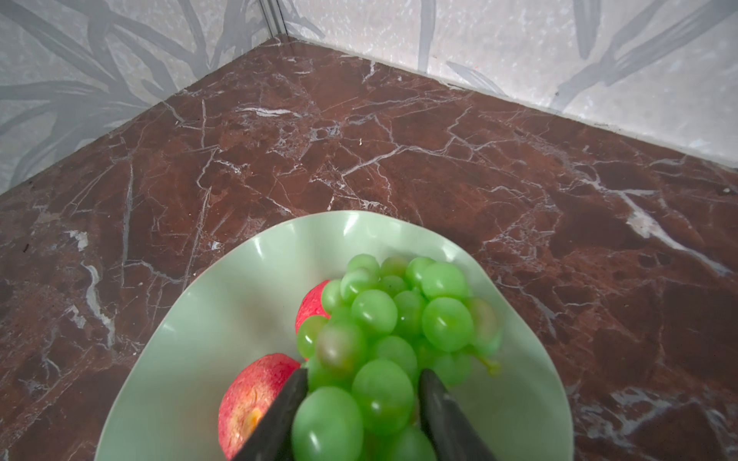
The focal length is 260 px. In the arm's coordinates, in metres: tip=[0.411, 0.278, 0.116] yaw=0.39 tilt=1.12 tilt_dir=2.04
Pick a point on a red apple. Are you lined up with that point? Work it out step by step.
Red apple: at (252, 392)
Going straight down, the gripper lands at: (356, 380)
Gap right in the picture ≈ -0.066 m
Gap up in the picture ≈ 0.003 m
Picture right, in the arm's axes = (cos(yaw), sin(yaw)) = (cos(0.39), sin(0.39)) = (0.925, 0.380)
Picture up, in the arm's axes = (-sin(yaw), cos(yaw)) = (-0.380, 0.925)
Move = gap right · picture right + gap up · picture up = -0.066 · (0.925, 0.380) + 0.003 · (-0.380, 0.925) = (-0.062, -0.022) m
New position = tip + move = (0.411, 0.278) + (-0.062, -0.022) = (0.349, 0.256) m
Distance to move = √((-0.062)² + (-0.022)²) = 0.066 m
Lined up (within 0.02 m)? 0.066 ≥ 0.02, so no
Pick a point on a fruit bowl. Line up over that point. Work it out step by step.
Fruit bowl: at (229, 322)
Going straight down, the gripper lands at: (356, 380)
Gap right in the picture ≈ -0.099 m
Gap up in the picture ≈ 0.045 m
Picture right, in the arm's axes = (cos(yaw), sin(yaw)) = (cos(0.39), sin(0.39)) = (0.925, 0.380)
Picture up, in the arm's axes = (-sin(yaw), cos(yaw)) = (-0.380, 0.925)
Move = gap right · picture right + gap up · picture up = -0.099 · (0.925, 0.380) + 0.045 · (-0.380, 0.925) = (-0.109, 0.004) m
New position = tip + move = (0.411, 0.278) + (-0.109, 0.004) = (0.302, 0.282) m
Distance to move = √((-0.109)² + 0.004²) = 0.109 m
Lined up before the move (within 0.02 m)? 0.109 ≥ 0.02, so no
